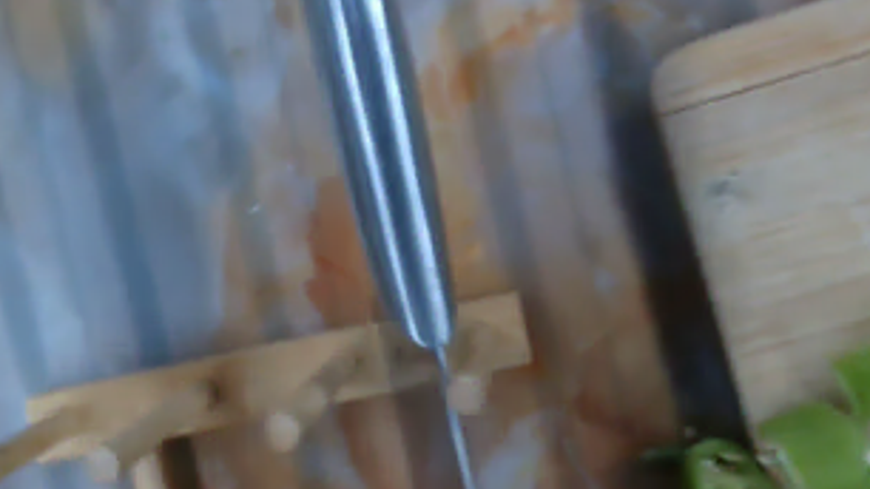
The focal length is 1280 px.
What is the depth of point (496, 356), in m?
0.382
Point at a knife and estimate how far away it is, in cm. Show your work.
Pixel: (351, 21)
Edges: (371, 259), (444, 243)
Size in the image = √((444 − 371)² + (259 − 243)²) = 75 px
Physical size ≈ 1.8 cm
Distance = focal length × physical size / size in the image = 1280 × 1.8 / 75 = 30.7 cm
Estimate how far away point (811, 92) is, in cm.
36.8
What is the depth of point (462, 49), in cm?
39.4
